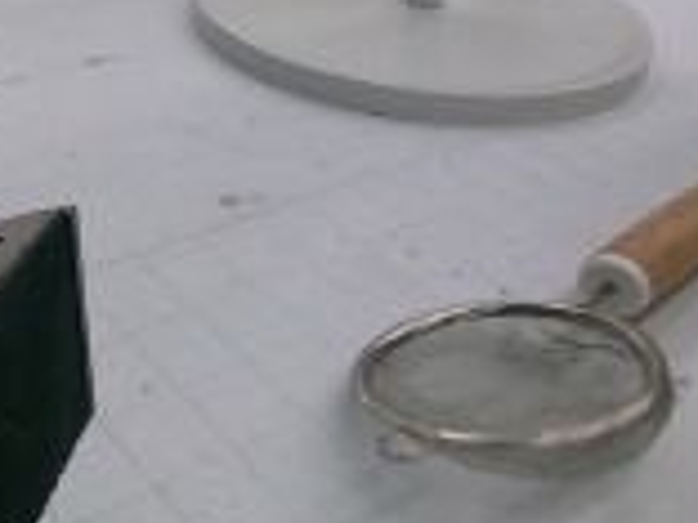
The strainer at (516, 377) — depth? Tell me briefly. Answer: Approximately 24.0 cm.
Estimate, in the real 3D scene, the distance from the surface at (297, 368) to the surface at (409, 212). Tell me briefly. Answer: approx 8.7 cm
